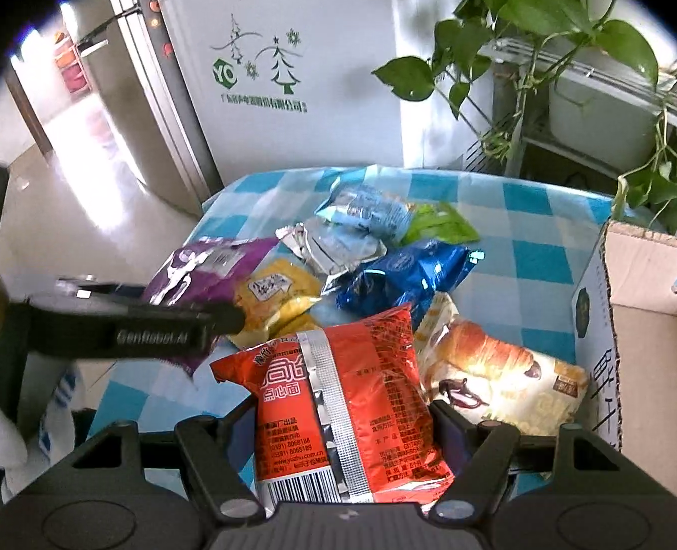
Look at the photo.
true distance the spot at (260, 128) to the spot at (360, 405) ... 56 cm
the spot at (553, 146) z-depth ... 53 cm
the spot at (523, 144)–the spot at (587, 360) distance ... 50 cm
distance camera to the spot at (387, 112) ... 40 cm
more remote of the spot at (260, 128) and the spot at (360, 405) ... the spot at (260, 128)
